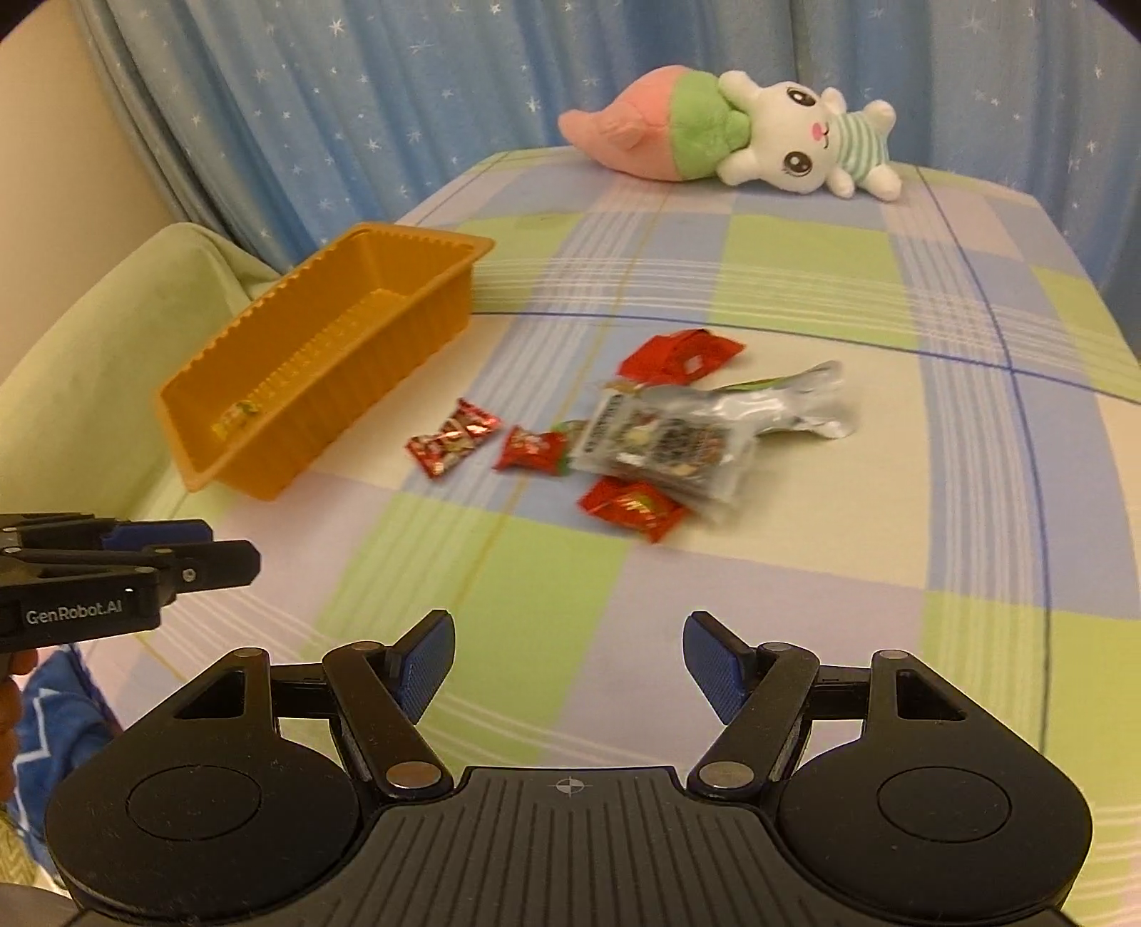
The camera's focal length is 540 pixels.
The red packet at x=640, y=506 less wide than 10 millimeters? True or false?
false
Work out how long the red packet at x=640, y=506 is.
about 45 millimeters
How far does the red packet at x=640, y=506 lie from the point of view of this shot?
about 248 millimeters
